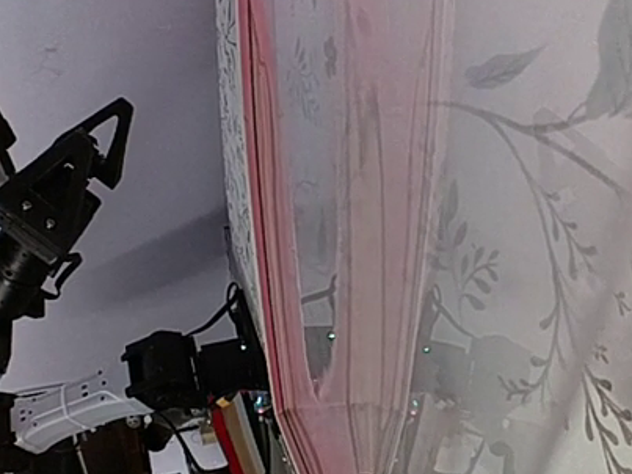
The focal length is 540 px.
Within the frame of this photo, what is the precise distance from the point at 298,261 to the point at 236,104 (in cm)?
22.6

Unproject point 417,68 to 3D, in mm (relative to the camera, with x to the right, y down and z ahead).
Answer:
(27, -45, 135)

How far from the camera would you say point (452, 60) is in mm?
118

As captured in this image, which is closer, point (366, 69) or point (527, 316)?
point (527, 316)

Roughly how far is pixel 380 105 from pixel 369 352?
108mm

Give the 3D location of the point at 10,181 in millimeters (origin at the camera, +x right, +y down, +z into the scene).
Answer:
(-209, -36, 324)

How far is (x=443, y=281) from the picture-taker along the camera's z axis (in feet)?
0.48

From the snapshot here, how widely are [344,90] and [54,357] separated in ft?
2.58

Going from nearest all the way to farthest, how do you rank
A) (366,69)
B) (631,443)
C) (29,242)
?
(631,443)
(366,69)
(29,242)

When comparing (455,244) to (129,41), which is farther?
(129,41)

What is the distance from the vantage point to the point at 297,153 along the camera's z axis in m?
0.27

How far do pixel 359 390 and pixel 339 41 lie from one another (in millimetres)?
158

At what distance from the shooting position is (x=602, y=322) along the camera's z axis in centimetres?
8.4

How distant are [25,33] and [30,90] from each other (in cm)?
7.0

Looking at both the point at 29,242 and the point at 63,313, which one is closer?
the point at 29,242

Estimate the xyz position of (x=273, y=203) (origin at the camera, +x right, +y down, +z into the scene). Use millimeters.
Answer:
(-28, -22, 353)

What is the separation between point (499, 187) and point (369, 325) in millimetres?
119

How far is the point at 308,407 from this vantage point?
0.37 metres

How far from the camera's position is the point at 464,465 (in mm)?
149

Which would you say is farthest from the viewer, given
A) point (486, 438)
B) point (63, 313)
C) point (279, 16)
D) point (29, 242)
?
point (63, 313)

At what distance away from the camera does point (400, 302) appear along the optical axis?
181mm

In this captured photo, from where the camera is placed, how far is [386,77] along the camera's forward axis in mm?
156

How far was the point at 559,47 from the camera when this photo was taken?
82 mm
